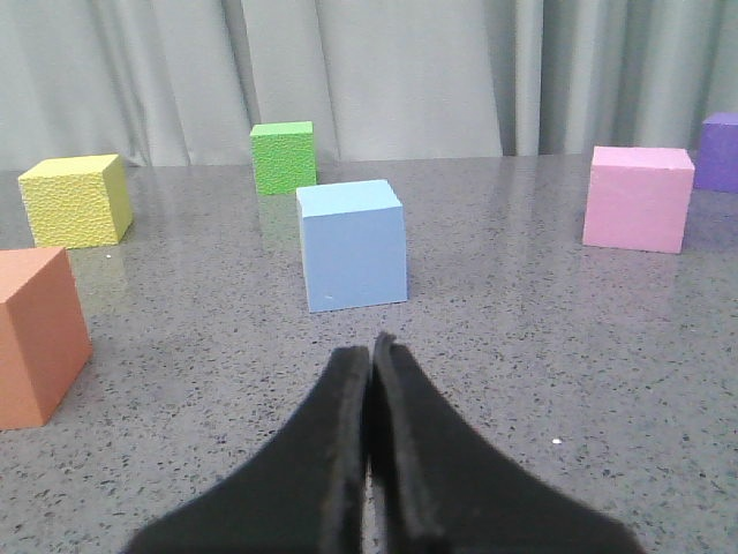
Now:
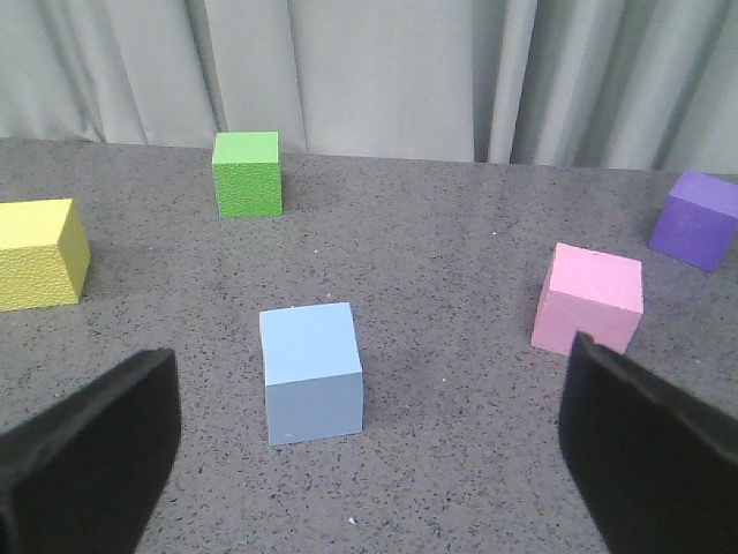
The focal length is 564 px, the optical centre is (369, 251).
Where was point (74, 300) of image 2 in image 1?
[114, 241]
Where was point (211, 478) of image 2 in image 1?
[247, 334]
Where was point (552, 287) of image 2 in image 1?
[595, 164]
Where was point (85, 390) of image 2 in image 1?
on the gripper
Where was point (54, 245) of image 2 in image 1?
[99, 173]
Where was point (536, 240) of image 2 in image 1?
[575, 190]
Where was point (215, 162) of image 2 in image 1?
[252, 134]
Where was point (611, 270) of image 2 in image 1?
[655, 153]
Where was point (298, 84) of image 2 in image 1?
[328, 94]
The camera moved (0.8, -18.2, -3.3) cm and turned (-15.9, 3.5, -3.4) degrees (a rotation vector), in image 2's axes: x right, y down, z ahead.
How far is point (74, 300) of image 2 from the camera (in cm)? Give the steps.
Same point in image 1: (114, 241)
Lens distortion: small
With the camera's turn undone = (114, 241) rotated by (15.9, -3.5, 3.4) degrees = (63, 59)
Parallax in y = 59 - 300 = -241 px
Pixels from centre = 59 - 251 = -192 px
Depth = (focal length × move down - pixels from centre × move ahead) / parallax = (564 × (-18.2) - (-192) × (-3.3)) / (-241) = (-10264.8 - 633.6) / (-241) = -10898.4 / (-241) = 45.2 cm
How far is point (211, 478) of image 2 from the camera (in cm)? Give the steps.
Same point in image 1: (247, 334)
Lens distortion: small
With the camera's turn undone = (247, 334) rotated by (15.9, -3.5, 3.4) degrees = (210, 168)
Parallax in y = 168 - 478 = -310 px
Pixels from centre = 168 - 251 = -83 px
Depth = (focal length × move down - pixels from centre × move ahead) / parallax = (564 × (-18.2) - (-83) × (-3.3)) / (-310) = (-10264.8 - 273.9) / (-310) = -10538.7 / (-310) = 34.0 cm
